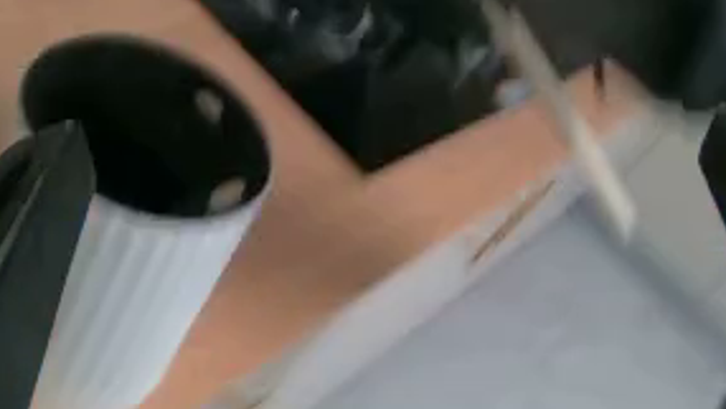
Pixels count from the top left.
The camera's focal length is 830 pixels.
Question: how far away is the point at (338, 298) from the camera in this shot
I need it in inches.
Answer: 28 inches

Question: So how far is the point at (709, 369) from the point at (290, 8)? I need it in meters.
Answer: 1.67 meters

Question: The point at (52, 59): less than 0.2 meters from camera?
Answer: no

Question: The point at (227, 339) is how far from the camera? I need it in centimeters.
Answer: 62 centimeters

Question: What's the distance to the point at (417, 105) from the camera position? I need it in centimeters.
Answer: 98 centimeters

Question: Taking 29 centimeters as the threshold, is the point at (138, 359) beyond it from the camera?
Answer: yes

